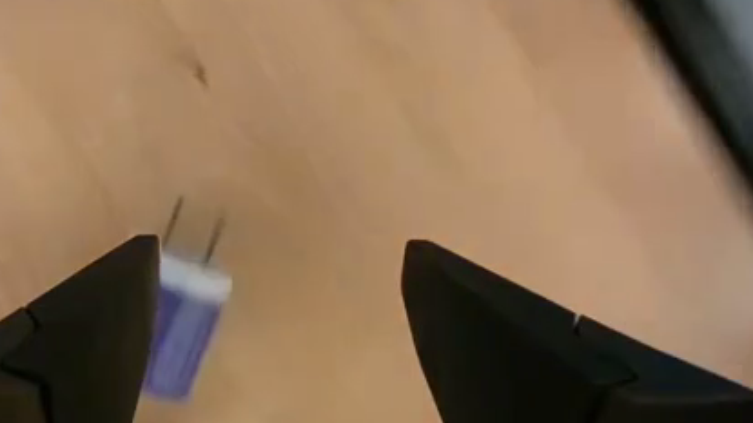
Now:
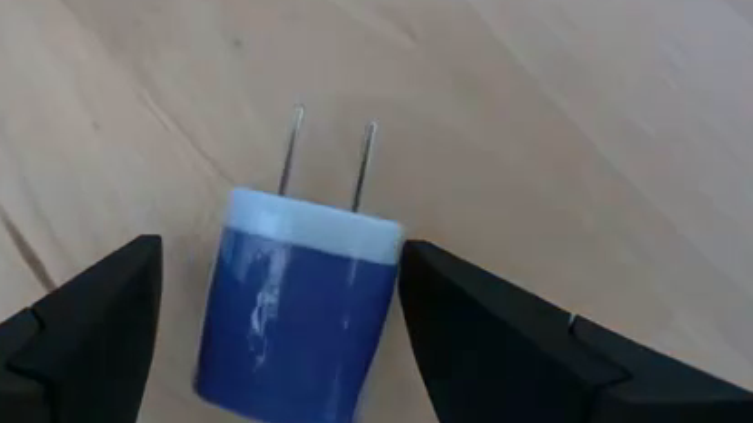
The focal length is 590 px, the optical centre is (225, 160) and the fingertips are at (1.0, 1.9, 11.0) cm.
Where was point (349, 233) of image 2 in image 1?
[201, 281]
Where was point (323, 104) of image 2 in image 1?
[197, 187]
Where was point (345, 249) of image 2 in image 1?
[198, 291]
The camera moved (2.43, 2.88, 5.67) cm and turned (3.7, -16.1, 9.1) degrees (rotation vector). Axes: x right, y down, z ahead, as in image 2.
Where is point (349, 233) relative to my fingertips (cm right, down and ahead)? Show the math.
Same point in image 1: (201, 281)
Lens distortion: small
With the camera's turn undone = (201, 281) rotated by (-3.7, 16.1, -9.1) degrees = (394, 315)
Parallax in y = 315 − 233 = 82 px
Pixels from centre = 315 − 160 = 155 px
Depth = (focal length × move down − pixels from centre × move ahead) / parallax = (590 × 2.88 − 155 × 5.67) / 82 = (1699.2 − 878.85) / 82 = 820.35 / 82 = 10.0 cm
Right of the camera = (x − centre x) × depth / focal length = (349 − 225) × 10.0 / 590 = 2.1 cm
Down from the camera = (y − centre y) × depth / focal length = (233 − 160) × 10.0 / 590 = 1.2 cm
Offset = (right, down, depth) − fingertips = (2.1, 1.2, 10.0) − (1.0, 1.9, 11.0) = (1.1, -0.7, -1.0) cm
Would the fingertips close on that exact spot? yes
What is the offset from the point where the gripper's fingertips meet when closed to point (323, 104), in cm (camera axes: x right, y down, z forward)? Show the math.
Same point in image 1: (197, 187)
Lens distortion: small
With the camera's turn undone = (197, 187) rotated by (-3.7, 16.1, -9.1) degrees = (373, 217)
Parallax in y = 217 − 104 = 113 px
Pixels from centre = 217 − 160 = 57 px
Depth = (focal length × move down − pixels from centre × move ahead) / parallax = (590 × 2.88 − 57 × 5.67) / 113 = (1699.2 − 323.19) / 113 = 1376.01 / 113 = 12.2 cm
Right of the camera = (x − centre x) × depth / focal length = (323 − 225) × 12.2 / 590 = 2.0 cm
Down from the camera = (y − centre y) × depth / focal length = (104 − 160) × 12.2 / 590 = -1.2 cm
Offset = (right, down, depth) − fingertips = (2.0, -1.2, 12.2) − (1.0, 1.9, 11.0) = (1.0, -3.1, 1.2) cm
Would the fingertips close on that exact spot? no
